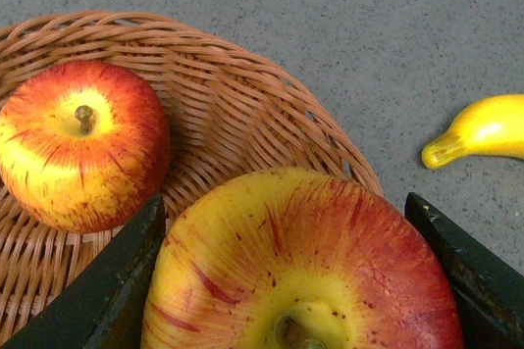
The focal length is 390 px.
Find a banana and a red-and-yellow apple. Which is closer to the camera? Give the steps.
Banana: pixel (513, 125), depth ≈ 23.5 cm
Red-and-yellow apple: pixel (81, 137), depth ≈ 15.1 cm
Compare the depths: 15.1 < 23.5
Answer: red-and-yellow apple
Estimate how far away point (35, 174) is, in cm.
14.5
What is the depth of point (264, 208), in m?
0.075
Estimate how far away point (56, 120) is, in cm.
15.3
